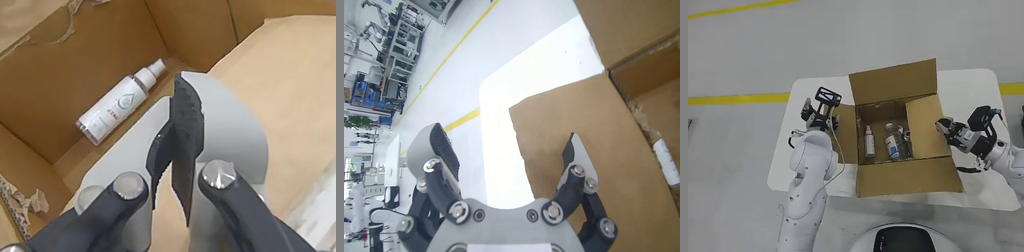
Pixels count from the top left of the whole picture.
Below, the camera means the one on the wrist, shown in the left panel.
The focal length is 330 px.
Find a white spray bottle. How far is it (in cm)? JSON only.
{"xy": [119, 104], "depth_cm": 40.6}
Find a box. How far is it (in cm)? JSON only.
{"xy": [326, 93], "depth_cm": 17.3}
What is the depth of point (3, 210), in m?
0.192
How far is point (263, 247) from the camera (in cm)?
7.0
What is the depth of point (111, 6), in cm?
37.9
